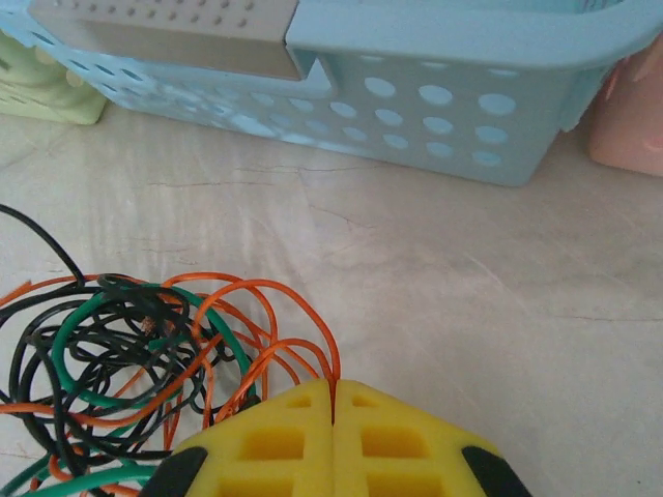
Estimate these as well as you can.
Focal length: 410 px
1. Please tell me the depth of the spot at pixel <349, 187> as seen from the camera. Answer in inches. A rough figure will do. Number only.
6
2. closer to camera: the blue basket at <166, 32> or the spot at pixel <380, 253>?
blue basket at <166, 32>
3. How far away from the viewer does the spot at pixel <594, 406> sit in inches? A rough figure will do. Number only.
5
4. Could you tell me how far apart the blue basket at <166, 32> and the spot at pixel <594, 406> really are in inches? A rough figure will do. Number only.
6
